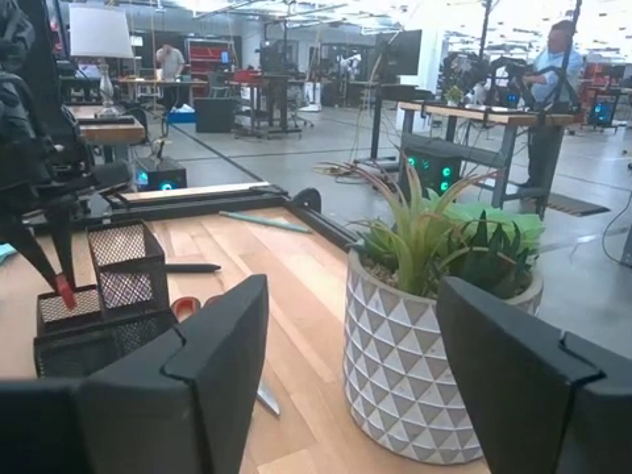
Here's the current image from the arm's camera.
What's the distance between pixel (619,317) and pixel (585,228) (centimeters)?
135.9 cm
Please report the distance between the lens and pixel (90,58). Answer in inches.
78.2 in
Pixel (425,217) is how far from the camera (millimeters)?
256 mm
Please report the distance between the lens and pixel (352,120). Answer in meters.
4.957 m
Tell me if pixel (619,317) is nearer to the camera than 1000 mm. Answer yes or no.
no
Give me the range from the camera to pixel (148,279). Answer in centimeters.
38.5 cm
